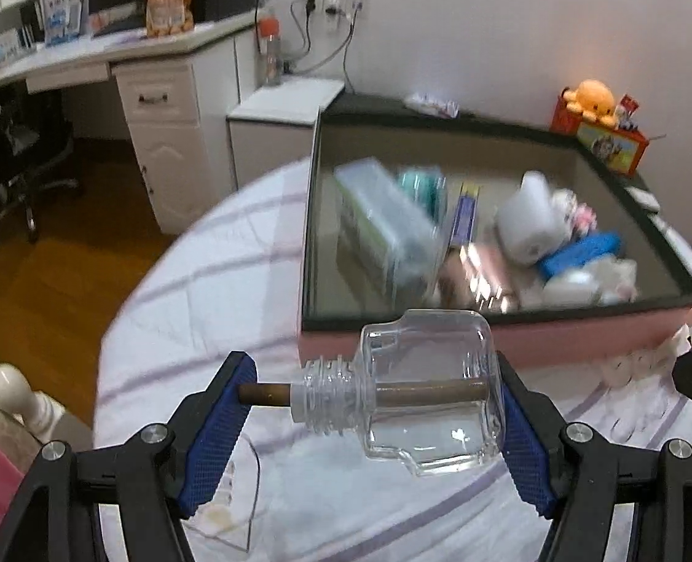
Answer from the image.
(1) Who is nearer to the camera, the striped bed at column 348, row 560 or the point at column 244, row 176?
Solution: The striped bed at column 348, row 560.
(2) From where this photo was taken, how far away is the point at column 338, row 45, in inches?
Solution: 46.7 in.
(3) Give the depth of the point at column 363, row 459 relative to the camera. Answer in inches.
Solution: 7.0 in.
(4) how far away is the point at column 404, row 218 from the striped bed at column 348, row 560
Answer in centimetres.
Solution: 18.2 cm.
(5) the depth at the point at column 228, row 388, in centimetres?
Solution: 9.4 cm.
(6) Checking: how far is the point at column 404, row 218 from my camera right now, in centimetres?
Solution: 21.0 cm.
